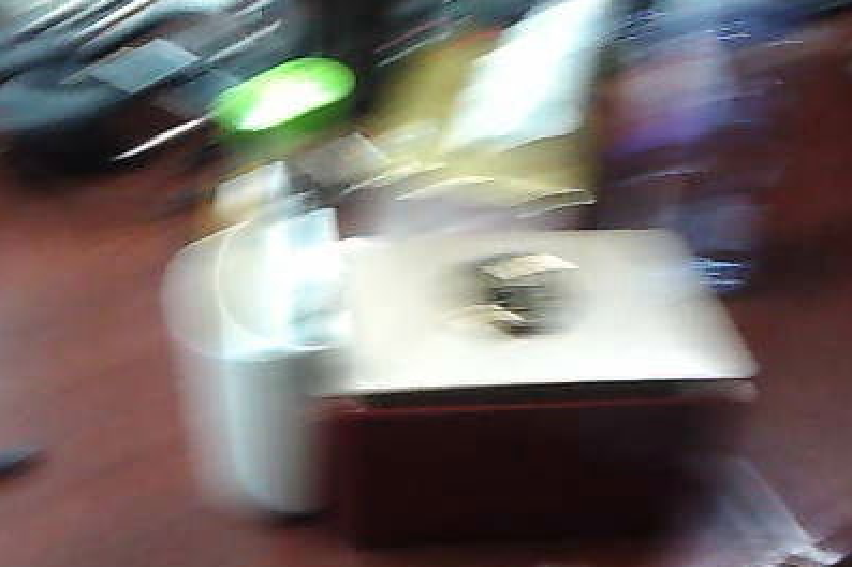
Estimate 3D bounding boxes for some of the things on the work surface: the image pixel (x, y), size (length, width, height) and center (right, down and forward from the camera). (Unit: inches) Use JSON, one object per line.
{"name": "white cup", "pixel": [252, 387], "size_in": [7.7, 1.8, 3.9], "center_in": [-4.0, 0.4, 17.4]}

